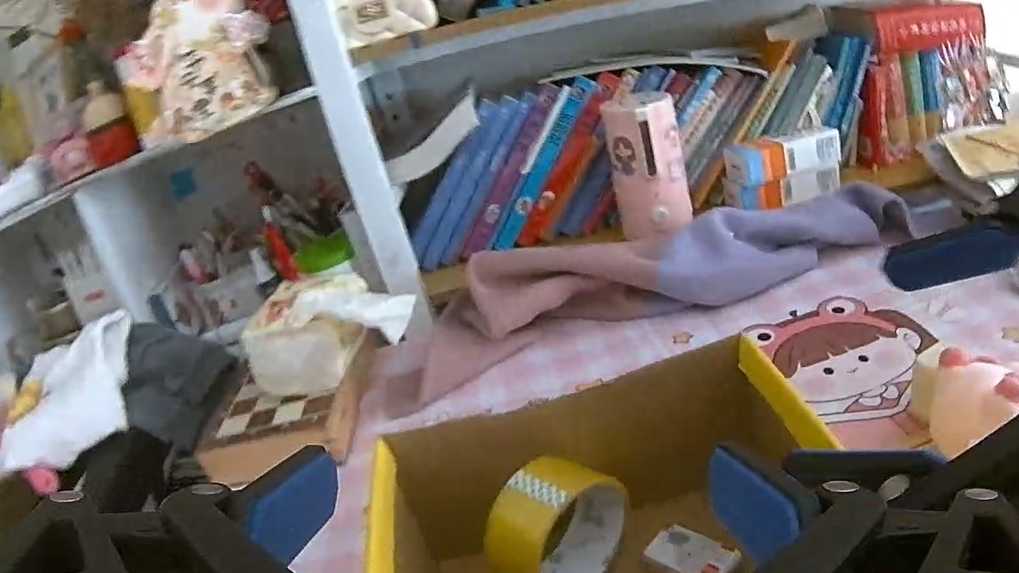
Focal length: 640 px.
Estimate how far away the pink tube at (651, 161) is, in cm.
71.8
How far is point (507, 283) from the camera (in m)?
0.663
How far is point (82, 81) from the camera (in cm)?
72.8
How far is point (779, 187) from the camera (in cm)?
71.9
